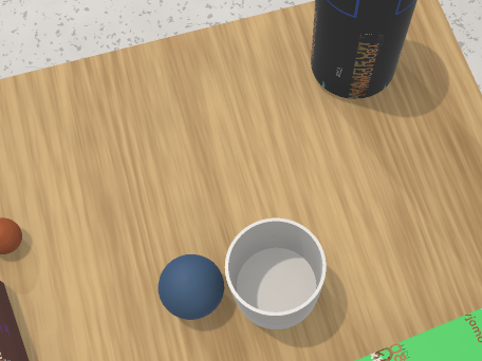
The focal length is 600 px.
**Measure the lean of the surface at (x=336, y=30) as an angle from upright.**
0°

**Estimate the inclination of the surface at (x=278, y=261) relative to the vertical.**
90°

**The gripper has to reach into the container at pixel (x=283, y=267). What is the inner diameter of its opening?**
5.7 centimetres

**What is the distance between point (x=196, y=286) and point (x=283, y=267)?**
6.9 centimetres

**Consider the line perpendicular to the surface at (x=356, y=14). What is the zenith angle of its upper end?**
90°

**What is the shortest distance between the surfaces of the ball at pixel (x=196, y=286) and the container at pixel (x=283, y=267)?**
0.4 centimetres

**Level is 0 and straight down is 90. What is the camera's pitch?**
66°

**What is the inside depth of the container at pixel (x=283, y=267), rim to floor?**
5.3 centimetres

